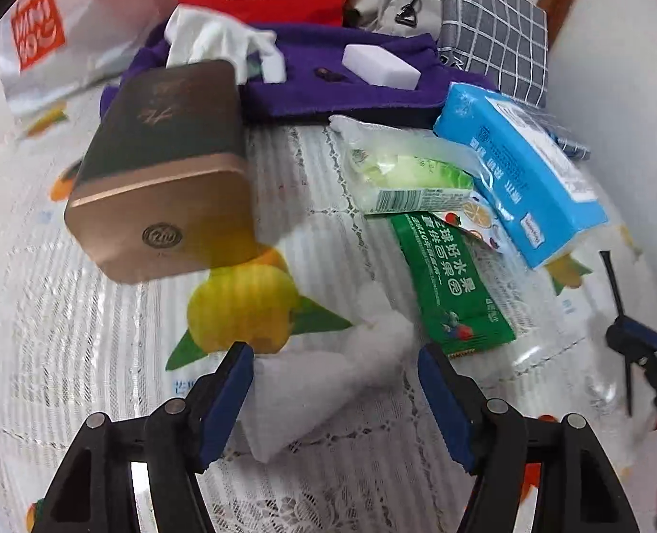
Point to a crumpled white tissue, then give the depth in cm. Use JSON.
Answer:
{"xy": [321, 390], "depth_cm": 10.8}

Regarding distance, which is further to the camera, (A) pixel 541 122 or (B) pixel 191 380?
(A) pixel 541 122

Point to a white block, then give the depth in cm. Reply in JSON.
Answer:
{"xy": [380, 64], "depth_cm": 24.5}

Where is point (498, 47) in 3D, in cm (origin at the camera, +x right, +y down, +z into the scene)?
(25.3, -33.5, 29.8)

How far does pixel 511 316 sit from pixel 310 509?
15.4 cm

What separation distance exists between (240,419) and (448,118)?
25.9 cm

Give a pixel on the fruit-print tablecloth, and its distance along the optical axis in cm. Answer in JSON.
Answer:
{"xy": [100, 331], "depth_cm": 11.2}

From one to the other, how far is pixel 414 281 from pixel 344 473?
104 mm

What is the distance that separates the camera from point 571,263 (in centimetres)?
19.5

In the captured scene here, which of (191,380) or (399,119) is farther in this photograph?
(399,119)

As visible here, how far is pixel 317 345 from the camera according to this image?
5.14 inches

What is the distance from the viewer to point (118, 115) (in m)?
0.104

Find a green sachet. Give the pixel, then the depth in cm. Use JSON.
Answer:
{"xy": [451, 284], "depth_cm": 15.4}

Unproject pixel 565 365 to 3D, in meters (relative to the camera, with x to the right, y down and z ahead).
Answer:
(0.160, 0.066, 0.143)

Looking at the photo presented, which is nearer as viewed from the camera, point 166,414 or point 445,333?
point 166,414

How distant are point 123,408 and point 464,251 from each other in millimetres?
204

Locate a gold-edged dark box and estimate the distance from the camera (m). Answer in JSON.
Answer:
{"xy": [164, 169], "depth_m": 0.090}

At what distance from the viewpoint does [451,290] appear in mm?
152

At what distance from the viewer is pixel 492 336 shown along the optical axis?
13.9 cm

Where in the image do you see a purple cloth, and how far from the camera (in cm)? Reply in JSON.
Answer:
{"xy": [341, 97], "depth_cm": 19.4}

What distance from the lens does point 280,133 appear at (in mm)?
204

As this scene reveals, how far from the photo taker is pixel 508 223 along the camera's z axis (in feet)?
0.623

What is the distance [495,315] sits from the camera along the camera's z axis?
147mm
